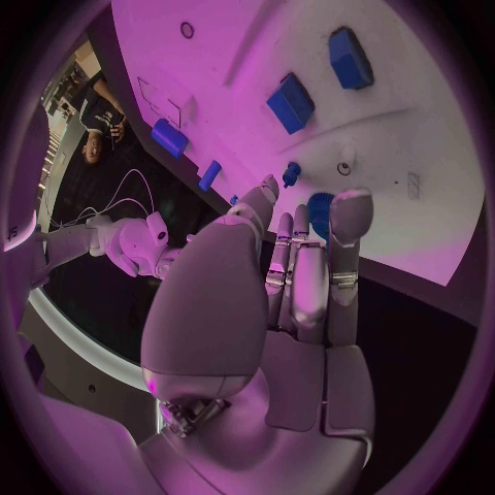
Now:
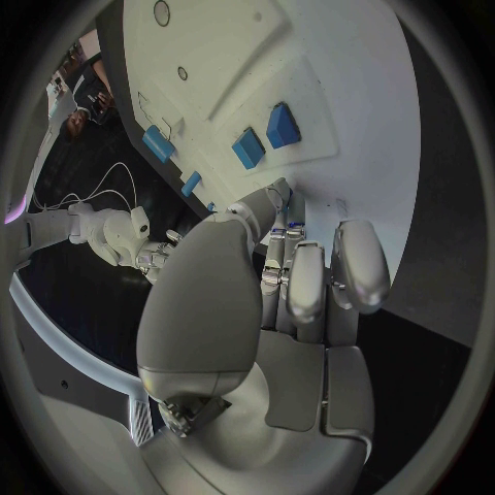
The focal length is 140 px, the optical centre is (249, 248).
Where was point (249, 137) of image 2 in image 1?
[290, 87]
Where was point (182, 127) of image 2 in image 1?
[193, 109]
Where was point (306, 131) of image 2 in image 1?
[380, 70]
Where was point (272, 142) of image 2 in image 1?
[341, 77]
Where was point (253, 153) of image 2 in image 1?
[300, 107]
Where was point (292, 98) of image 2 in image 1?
[358, 19]
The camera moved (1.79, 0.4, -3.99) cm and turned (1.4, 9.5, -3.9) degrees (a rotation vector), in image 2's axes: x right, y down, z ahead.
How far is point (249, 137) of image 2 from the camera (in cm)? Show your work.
In image 1: (290, 87)
Lens distortion: too large to triangulate
Estimated depth ≈ 9.7 cm
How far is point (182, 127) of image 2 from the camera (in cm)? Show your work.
In image 1: (193, 109)
Lens distortion: too large to triangulate
Estimated depth ≈ 15.9 cm
